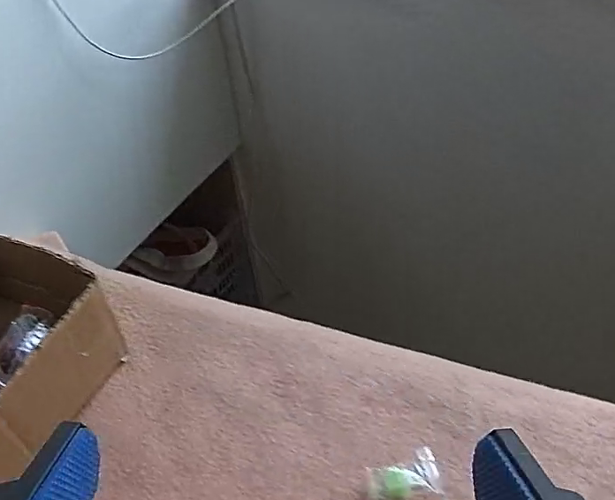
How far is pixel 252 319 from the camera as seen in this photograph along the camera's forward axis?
1.152 feet

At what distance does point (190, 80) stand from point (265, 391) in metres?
0.52

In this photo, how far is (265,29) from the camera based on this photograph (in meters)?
0.70

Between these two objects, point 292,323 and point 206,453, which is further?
point 292,323

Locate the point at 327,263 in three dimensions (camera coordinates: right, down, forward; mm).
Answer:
(33, 22, 908)

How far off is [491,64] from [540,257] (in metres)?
0.28

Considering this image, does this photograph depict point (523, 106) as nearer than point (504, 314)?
Yes

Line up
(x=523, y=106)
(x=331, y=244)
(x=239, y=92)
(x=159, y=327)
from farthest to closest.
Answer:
(x=331, y=244) → (x=239, y=92) → (x=523, y=106) → (x=159, y=327)

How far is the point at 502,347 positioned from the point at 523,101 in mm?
412

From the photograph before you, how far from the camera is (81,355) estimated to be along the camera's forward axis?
29.7 cm

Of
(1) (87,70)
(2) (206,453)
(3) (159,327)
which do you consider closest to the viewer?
(2) (206,453)

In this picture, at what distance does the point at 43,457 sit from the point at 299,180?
0.76 meters

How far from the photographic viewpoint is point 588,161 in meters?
0.60

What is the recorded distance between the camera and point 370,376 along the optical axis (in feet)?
1.00

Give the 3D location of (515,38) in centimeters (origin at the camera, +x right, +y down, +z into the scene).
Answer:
(23.8, -24.4, 55.8)

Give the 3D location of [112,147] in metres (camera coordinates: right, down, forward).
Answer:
(-0.222, -0.120, 0.590)

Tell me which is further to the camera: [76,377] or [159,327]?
[159,327]

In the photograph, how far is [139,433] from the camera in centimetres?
28.9

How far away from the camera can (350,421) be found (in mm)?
284

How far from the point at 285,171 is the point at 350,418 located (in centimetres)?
59.0

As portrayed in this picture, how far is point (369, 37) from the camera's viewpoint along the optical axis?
0.64 metres

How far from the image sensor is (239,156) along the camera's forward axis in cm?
85.7

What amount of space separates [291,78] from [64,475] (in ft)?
2.29
